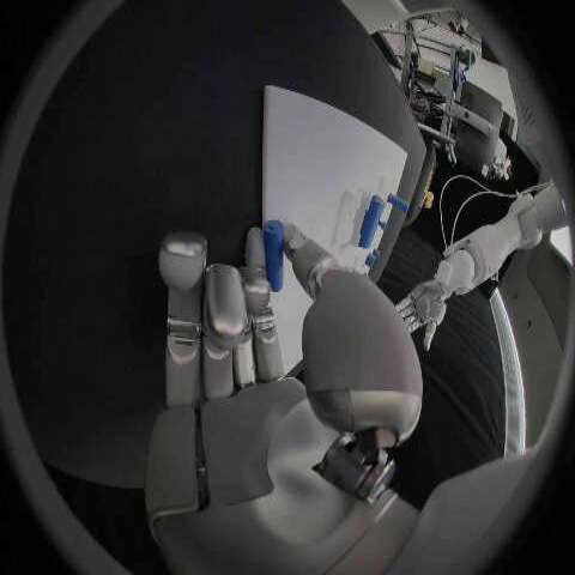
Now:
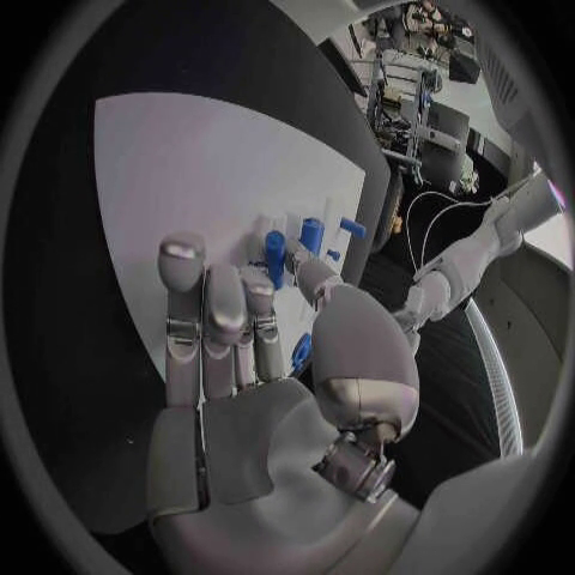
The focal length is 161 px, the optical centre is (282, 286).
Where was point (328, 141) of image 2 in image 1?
[385, 133]
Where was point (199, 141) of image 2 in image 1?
[321, 135]
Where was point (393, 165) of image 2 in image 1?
[428, 141]
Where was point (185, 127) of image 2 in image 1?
[315, 123]
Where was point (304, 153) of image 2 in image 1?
[372, 145]
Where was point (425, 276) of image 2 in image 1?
[454, 253]
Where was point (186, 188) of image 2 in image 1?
[311, 167]
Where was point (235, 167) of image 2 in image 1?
[337, 155]
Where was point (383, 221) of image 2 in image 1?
[417, 195]
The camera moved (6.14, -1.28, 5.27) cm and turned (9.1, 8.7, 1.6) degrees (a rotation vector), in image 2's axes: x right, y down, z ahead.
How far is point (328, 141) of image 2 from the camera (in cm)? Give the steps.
Match in image 1: (385, 133)
Lens distortion: too large to triangulate
Depth by eye ~ 16.2 cm
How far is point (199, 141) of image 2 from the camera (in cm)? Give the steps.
Match in image 1: (321, 135)
Lens distortion: too large to triangulate
Depth by eye ~ 7.4 cm
